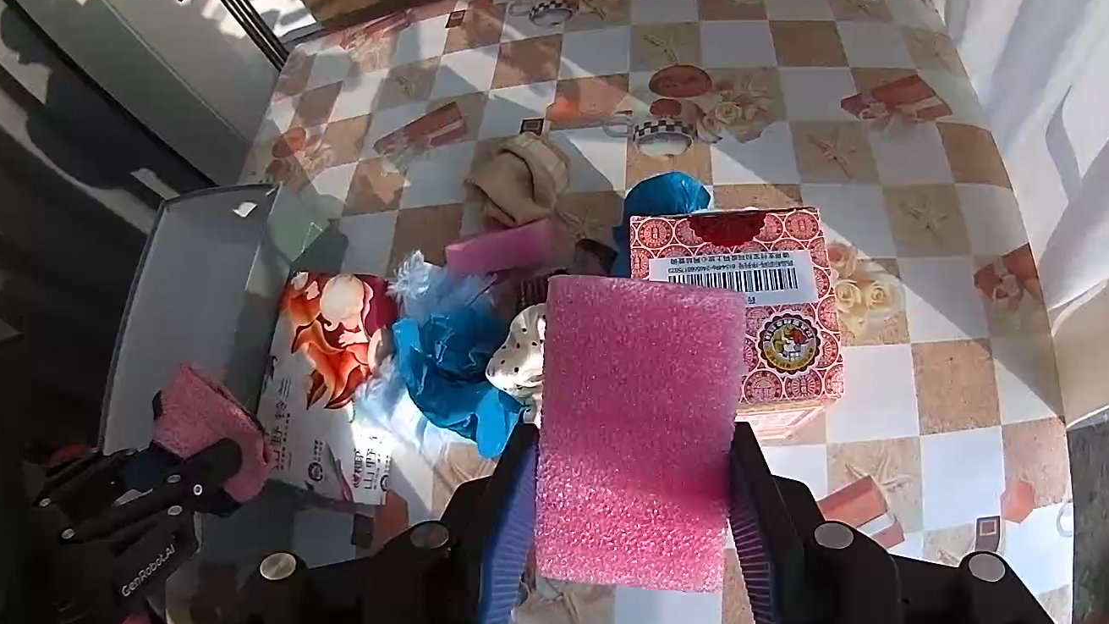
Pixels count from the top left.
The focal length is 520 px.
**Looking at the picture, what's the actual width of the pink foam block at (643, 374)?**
Approximately 4.3 cm.

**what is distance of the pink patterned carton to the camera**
Approximately 19.2 cm.

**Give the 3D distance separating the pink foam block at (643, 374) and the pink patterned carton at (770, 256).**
Approximately 9.6 cm.

